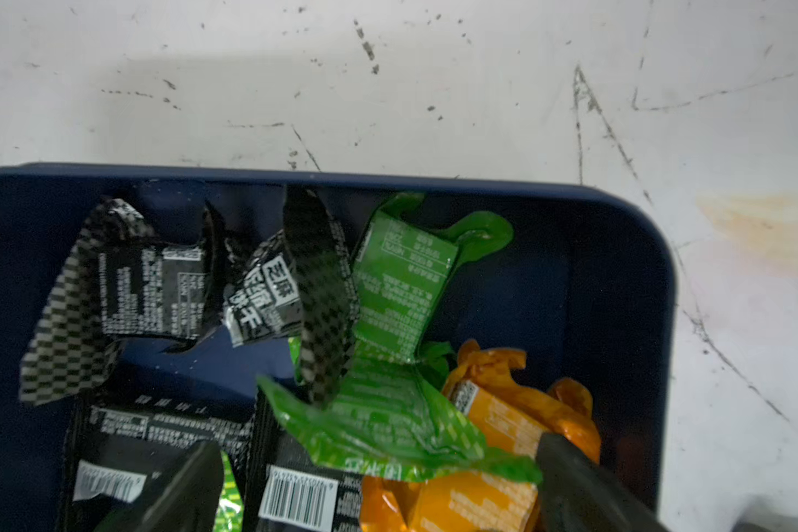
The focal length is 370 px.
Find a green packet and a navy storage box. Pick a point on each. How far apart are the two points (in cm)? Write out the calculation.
Green packet: at (389, 430), depth ≈ 10.1 cm
Navy storage box: at (572, 296), depth ≈ 13.9 cm
Gap across the image ≈ 7.6 cm
Depth gap = 13.9 - 10.1 = 3.8 cm
Distance = sqrt(gap across the image^2 + depth gap^2) = sqrt(7.6^2 + 3.8^2) = 8.5 cm
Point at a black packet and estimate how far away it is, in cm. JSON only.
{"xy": [301, 524], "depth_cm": 12.4}
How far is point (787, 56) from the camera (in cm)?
13.0
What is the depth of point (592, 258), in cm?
12.1
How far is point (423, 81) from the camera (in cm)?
14.1
